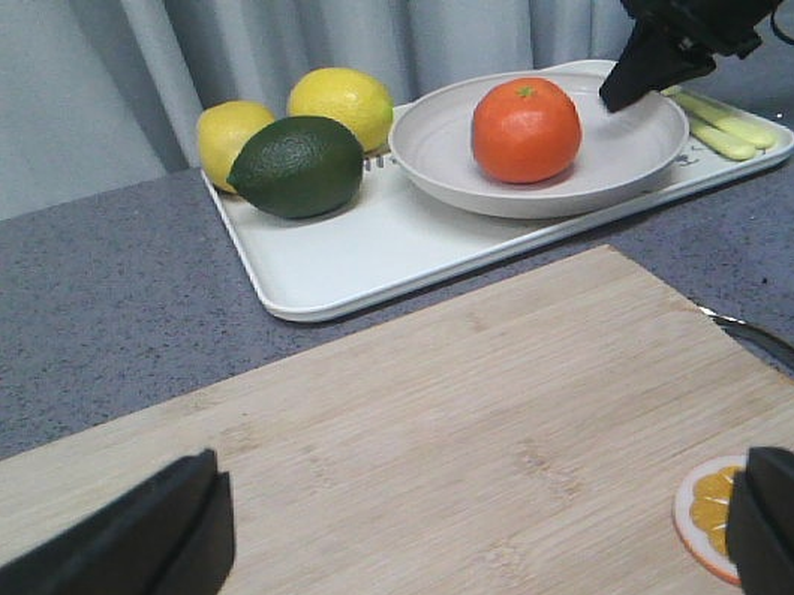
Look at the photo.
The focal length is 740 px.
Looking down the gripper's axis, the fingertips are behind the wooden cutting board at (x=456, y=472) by 15 cm.
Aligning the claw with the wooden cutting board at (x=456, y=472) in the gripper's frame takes 1 cm to the left and 8 cm down.
